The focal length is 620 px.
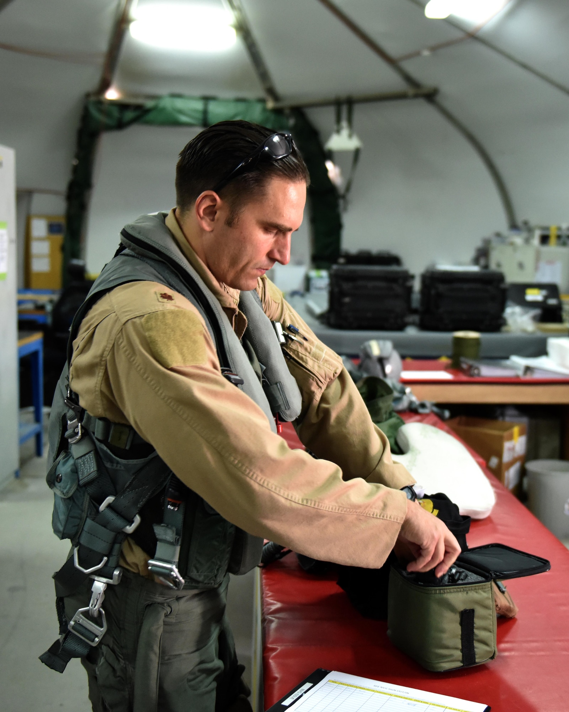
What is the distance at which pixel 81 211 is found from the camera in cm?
758

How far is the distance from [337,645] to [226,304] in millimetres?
725

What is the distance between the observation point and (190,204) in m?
1.14

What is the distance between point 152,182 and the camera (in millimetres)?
7734

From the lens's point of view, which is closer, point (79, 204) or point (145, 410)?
point (145, 410)

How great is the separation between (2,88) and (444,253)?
5385mm

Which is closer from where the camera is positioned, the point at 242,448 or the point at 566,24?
the point at 242,448

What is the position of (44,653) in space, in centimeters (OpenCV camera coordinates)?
(-46, 57, 118)

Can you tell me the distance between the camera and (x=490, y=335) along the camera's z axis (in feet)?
13.7

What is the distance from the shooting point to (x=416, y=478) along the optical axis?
1997 mm

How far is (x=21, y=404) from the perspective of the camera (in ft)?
18.4

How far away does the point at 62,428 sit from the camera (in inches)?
46.9

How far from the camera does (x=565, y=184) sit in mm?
6348

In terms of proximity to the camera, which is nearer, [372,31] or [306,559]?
[306,559]

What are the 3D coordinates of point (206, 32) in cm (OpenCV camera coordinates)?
(-76, -315, 605)

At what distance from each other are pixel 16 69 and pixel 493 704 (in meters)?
7.05

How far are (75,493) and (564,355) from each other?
132 inches

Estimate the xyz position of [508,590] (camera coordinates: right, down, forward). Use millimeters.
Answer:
(544, 569, 1509)

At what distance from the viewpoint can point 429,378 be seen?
3498 millimetres

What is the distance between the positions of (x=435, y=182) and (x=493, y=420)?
4.74 metres

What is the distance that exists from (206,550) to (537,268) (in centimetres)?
550

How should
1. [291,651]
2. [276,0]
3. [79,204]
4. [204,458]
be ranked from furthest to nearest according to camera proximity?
[79,204], [276,0], [291,651], [204,458]

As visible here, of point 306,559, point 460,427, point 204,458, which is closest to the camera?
point 204,458
